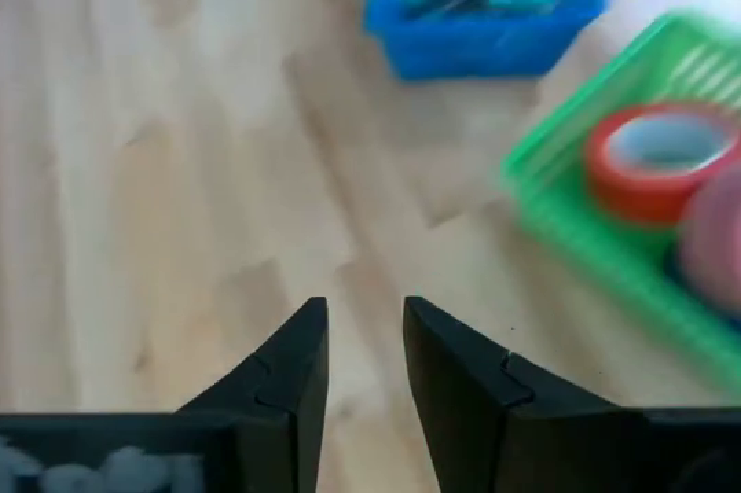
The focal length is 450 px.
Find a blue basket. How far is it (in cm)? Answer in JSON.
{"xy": [470, 46], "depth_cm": 23.3}
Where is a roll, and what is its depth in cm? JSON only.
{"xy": [660, 146], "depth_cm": 19.3}
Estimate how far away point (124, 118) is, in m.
0.320
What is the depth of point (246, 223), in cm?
27.0
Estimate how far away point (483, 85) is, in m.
0.267
